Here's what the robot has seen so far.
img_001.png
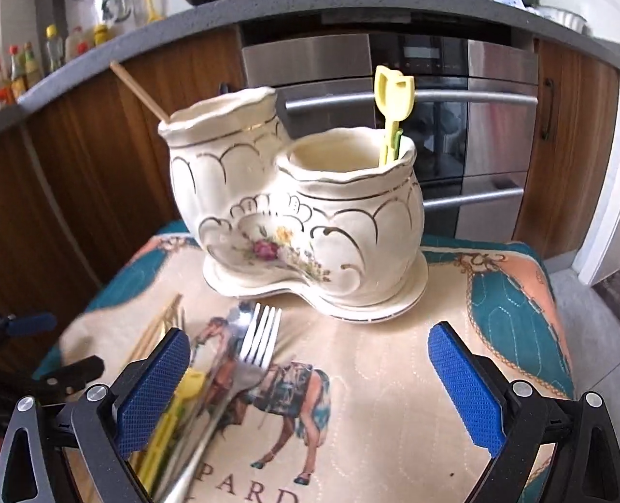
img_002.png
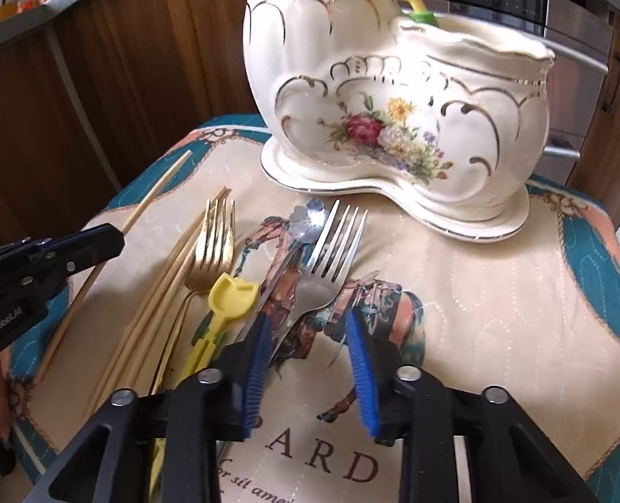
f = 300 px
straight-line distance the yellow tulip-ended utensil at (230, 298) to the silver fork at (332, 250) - 2.5 inches
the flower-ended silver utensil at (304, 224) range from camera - 7.1 inches
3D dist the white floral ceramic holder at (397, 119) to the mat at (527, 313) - 4.7 inches
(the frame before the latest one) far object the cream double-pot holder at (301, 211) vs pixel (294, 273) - pixel (294, 273)
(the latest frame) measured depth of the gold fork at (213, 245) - 7.1 inches
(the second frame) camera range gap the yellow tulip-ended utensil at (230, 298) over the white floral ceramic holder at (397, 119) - 1.2 inches
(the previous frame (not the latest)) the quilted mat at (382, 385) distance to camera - 6.5 inches
